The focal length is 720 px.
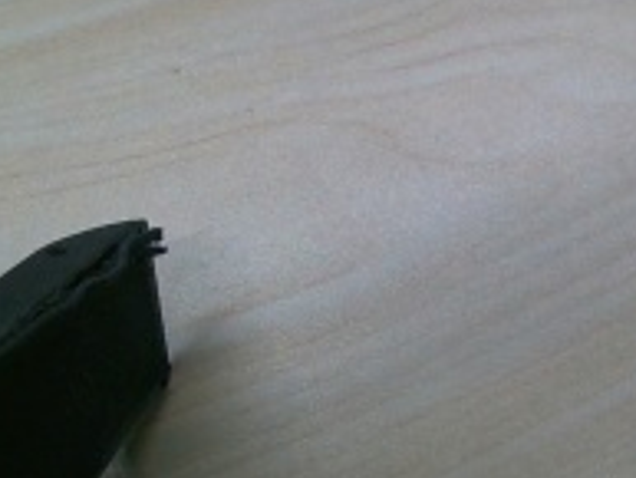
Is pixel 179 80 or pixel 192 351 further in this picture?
pixel 179 80

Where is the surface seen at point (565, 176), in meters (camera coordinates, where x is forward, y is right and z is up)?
(0.103, 0.037, 0.009)

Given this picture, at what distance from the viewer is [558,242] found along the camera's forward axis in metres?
0.10

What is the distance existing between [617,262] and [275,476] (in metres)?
0.05

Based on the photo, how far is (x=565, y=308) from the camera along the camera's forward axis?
9.5 centimetres

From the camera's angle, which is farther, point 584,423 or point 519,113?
point 519,113

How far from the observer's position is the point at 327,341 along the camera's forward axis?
0.10m

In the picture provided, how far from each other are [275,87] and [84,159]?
0.03m

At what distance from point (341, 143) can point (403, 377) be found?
1.50 inches

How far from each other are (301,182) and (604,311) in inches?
1.90

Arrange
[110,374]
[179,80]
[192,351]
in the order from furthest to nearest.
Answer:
[179,80]
[192,351]
[110,374]

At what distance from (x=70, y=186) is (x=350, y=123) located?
1.71 inches

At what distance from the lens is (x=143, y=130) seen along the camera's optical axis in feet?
0.39

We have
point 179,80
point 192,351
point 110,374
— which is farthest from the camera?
point 179,80

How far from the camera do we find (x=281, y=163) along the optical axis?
0.11 meters

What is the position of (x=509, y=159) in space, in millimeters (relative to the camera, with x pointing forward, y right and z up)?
(106, 29, 12)

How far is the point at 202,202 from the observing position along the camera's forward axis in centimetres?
11.1

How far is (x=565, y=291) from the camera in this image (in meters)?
0.10

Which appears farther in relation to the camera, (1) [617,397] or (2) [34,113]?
(2) [34,113]

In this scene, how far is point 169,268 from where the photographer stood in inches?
4.24

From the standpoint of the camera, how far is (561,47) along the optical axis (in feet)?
0.37

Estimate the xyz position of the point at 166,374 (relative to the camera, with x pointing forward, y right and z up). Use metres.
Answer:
(0.099, -0.019, -0.018)
